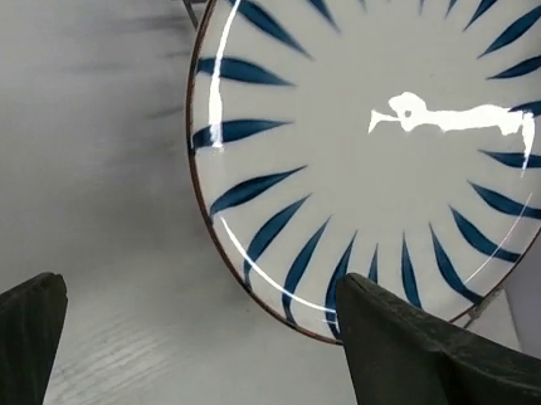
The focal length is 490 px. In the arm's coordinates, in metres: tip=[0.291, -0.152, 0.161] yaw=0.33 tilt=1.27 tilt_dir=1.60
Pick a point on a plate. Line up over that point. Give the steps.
Plate: pixel (384, 94)
Going straight down, the gripper lands at: (7, 310)
Error right in the picture ≈ 0.087 m
Error up in the picture ≈ 0.087 m
Picture right, in the arm's axes = (cos(yaw), sin(yaw)) = (cos(0.33), sin(0.33)) = (0.946, 0.324)
Picture up, in the arm's axes = (-sin(yaw), cos(yaw)) = (-0.324, 0.946)
Move = error right * picture right + error up * picture up = 0.087 * (0.946, 0.324) + 0.087 * (-0.324, 0.946) = (0.054, 0.110) m
Goal = tip + move = (0.291, -0.152) + (0.054, 0.110) = (0.345, -0.042) m
Length of the move = sqrt(0.054^2 + 0.110^2) = 0.123 m
Already lined up (within 0.02 m)? 0.123 >= 0.02, so no
